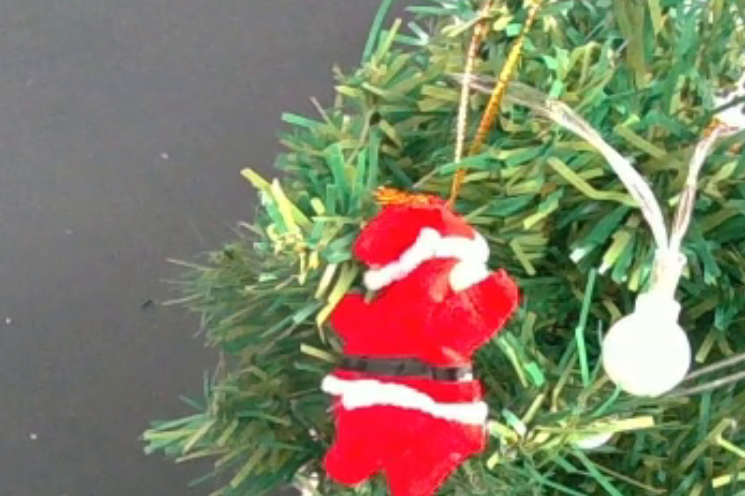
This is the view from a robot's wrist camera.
Q1. Mirror this picture across its vertical midline: is the white ball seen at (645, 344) now right or left of centre?
(A) left
(B) right
A1. (A) left

Q2. If the red Santa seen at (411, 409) were pulled directly toward the white ball, would it move to the right or left in the image?
(A) right
(B) left
A2. (A) right

